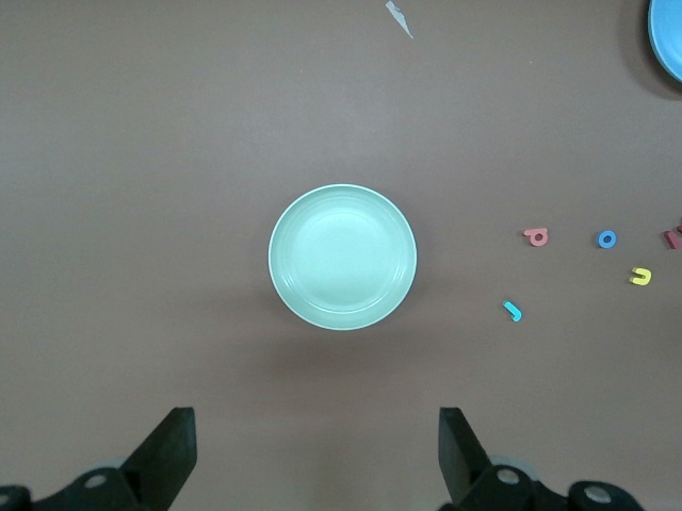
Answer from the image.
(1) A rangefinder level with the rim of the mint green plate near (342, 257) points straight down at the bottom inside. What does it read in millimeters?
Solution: 21 mm
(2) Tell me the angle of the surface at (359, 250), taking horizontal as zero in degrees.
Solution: 1 deg
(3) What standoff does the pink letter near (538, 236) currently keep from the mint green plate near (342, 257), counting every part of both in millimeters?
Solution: 156 mm
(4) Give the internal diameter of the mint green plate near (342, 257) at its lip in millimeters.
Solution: 185 mm
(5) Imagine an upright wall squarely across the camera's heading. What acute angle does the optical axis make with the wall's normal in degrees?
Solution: 82 deg
